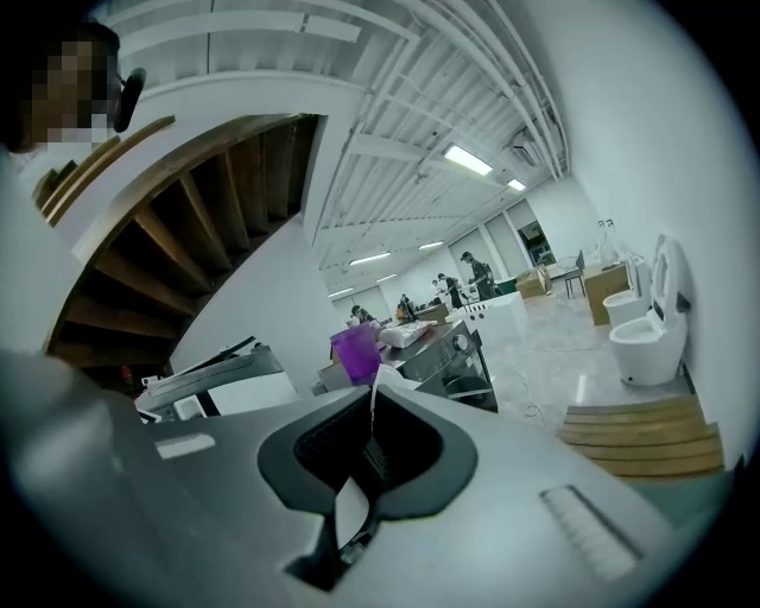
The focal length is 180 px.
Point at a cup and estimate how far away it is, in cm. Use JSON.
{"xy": [355, 353], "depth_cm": 59.9}
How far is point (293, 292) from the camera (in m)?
1.831
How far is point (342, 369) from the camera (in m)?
0.774
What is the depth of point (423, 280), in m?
5.111
